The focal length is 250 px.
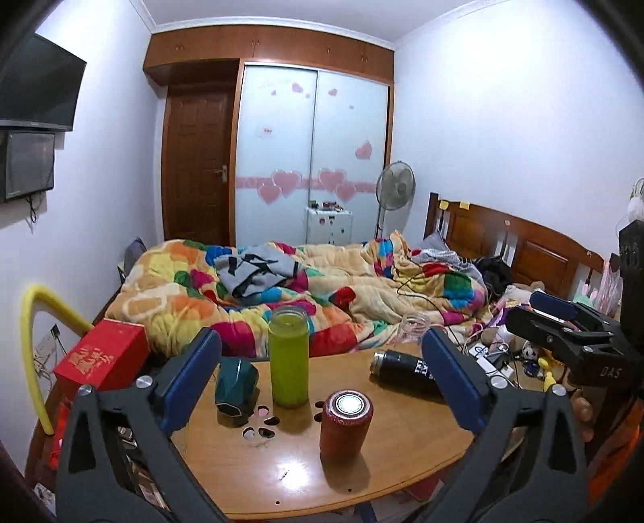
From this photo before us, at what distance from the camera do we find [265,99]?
74.87 inches

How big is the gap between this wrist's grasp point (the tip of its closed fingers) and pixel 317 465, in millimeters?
296

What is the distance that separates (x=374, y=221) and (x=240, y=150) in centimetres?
154.5

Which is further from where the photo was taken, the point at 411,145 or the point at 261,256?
the point at 411,145

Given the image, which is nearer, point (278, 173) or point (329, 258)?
point (329, 258)

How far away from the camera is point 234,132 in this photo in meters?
1.886

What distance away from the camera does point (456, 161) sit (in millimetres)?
1517

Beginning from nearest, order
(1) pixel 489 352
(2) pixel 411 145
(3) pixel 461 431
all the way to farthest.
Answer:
(3) pixel 461 431 → (1) pixel 489 352 → (2) pixel 411 145

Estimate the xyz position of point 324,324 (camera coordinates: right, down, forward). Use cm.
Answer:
(0.6, 19.2, 73.1)

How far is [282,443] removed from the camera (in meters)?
0.300

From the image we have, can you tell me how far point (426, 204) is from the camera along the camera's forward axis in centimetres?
192.8

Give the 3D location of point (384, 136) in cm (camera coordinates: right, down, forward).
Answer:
(65.9, -130.1, 232.0)

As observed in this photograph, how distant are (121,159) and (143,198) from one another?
63.9 cm

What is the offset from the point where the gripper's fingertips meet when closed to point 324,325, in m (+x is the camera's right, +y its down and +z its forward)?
(0.006, 0.161, 0.595)

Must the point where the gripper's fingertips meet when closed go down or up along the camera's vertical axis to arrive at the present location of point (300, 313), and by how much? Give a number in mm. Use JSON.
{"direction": "down", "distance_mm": 43}

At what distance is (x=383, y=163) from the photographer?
2.417 m

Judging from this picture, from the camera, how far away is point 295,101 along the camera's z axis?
1.981 m

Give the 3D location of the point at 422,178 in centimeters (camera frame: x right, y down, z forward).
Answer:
(86.5, -70.8, 193.0)

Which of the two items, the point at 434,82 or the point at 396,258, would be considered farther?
the point at 434,82

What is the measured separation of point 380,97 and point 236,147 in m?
1.558

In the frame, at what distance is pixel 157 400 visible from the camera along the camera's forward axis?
0.063m

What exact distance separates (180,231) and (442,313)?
2827 mm

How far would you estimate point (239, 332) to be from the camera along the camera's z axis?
0.635 metres

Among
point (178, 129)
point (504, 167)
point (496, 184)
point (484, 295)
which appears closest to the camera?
point (484, 295)

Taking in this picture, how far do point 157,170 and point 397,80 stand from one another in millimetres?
2849

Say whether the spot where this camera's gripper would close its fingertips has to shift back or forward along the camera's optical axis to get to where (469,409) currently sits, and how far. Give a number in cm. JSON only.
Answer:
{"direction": "back", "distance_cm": 6.2}

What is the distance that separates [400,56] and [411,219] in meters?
1.838
